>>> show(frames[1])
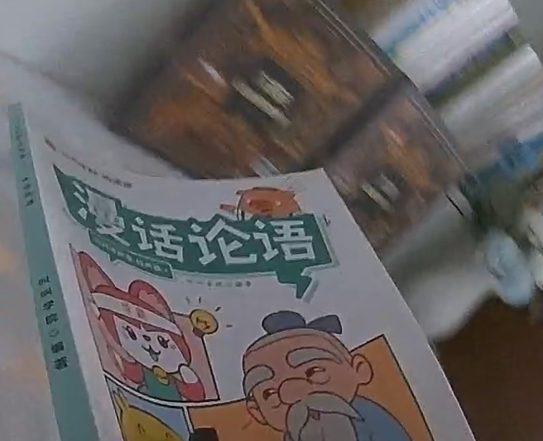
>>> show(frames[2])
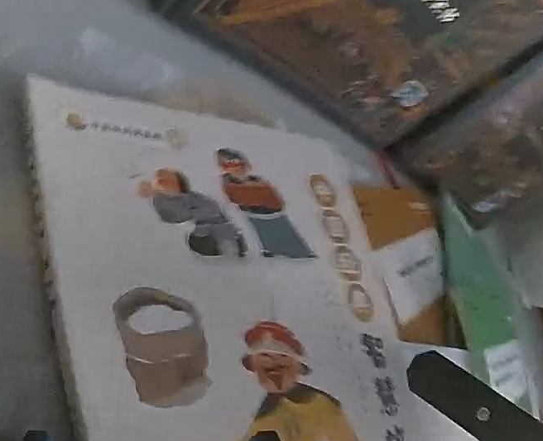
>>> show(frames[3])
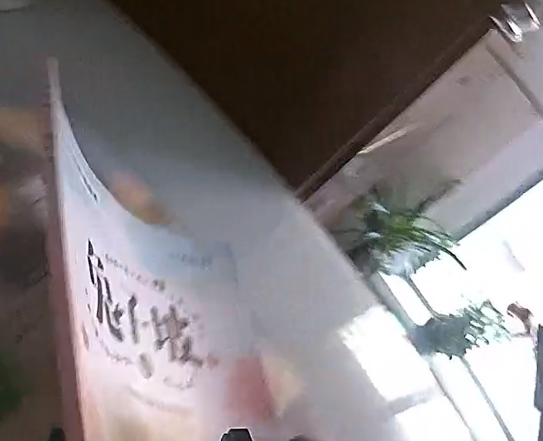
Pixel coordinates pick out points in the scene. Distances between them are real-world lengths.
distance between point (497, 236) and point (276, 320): 154.8 centimetres.
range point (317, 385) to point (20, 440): 18.5 centimetres.
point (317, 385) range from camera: 29.4 centimetres.
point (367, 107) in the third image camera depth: 36.6 centimetres.
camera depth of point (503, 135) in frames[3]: 143.6 centimetres.
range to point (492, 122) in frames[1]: 69.0 centimetres.
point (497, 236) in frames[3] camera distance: 163.8 centimetres.
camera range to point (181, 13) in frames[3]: 40.0 centimetres.
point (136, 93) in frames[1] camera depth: 45.6 centimetres.
